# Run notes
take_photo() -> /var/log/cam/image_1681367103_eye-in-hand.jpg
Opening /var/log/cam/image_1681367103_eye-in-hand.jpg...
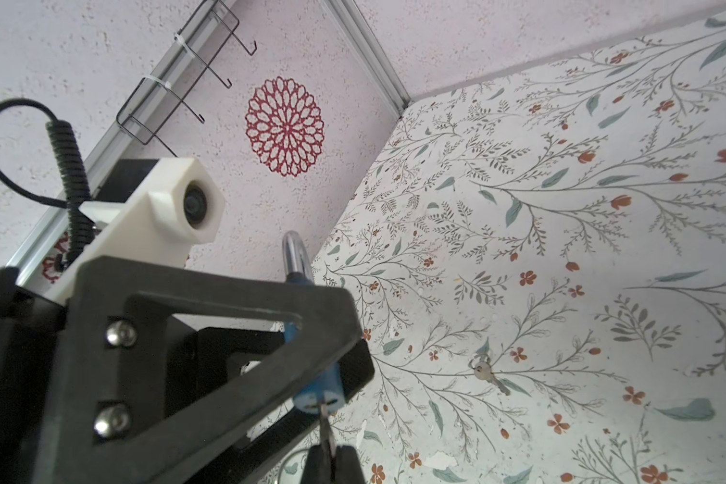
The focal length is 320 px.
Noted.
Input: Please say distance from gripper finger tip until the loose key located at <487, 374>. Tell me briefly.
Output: My estimate: 27.2 centimeters.
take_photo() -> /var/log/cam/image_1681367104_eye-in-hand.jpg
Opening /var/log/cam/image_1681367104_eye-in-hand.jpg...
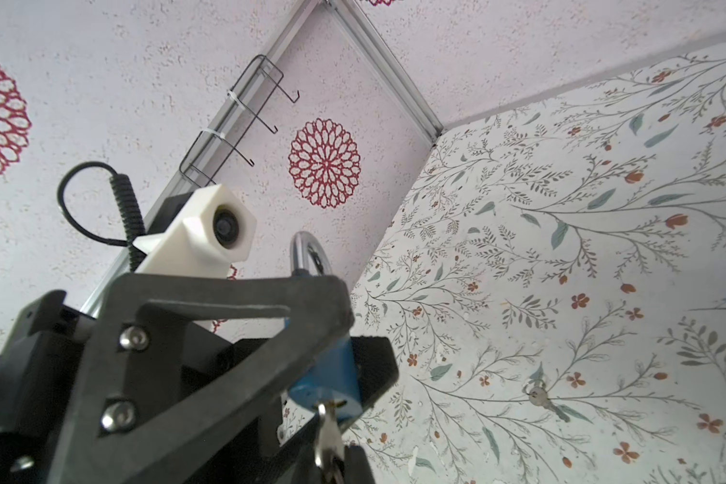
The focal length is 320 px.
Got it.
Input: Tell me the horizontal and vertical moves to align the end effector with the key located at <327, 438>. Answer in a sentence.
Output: That's 0.1 centimeters to the left and 0.9 centimeters up.
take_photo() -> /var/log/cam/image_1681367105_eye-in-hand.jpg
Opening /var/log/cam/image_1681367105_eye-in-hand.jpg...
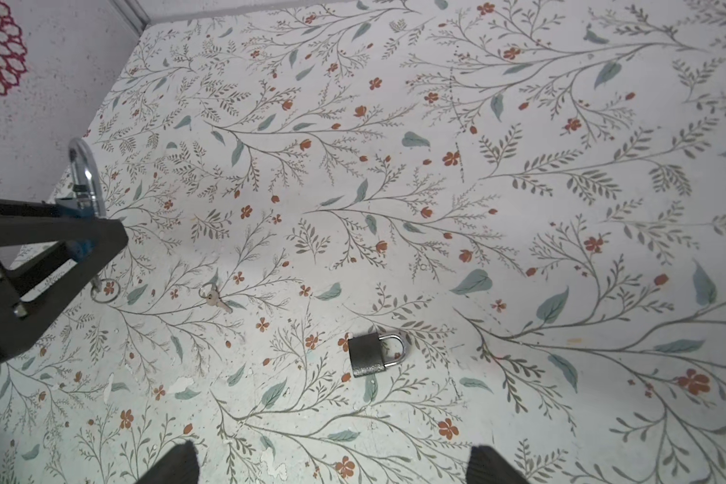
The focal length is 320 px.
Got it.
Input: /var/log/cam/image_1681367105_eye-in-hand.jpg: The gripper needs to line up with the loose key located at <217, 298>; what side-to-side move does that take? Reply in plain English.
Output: Roughly 12.6 centimeters to the left for the loose key located at <217, 298>.
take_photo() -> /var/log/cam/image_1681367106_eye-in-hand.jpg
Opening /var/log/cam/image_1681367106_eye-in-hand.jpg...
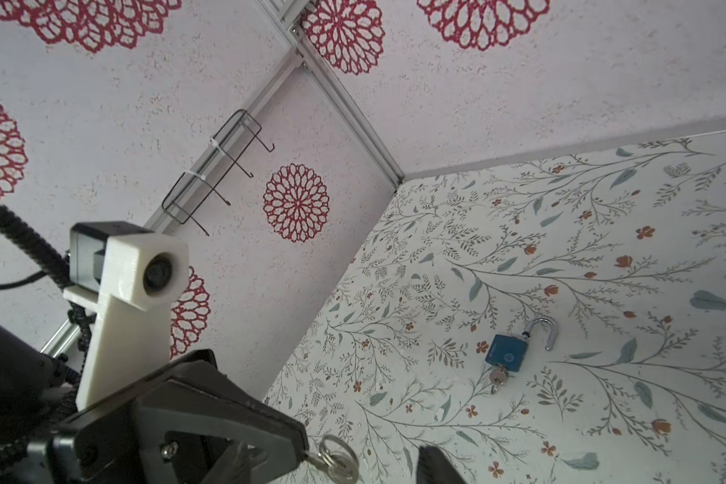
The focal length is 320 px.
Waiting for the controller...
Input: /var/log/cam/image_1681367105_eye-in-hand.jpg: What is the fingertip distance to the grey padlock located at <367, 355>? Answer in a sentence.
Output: That's about 18.6 centimeters.
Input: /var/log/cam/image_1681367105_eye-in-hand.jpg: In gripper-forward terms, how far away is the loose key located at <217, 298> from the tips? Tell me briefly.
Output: Approx. 25.1 centimeters.
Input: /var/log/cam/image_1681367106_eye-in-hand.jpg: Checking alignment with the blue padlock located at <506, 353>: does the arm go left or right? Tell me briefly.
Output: My answer: right.
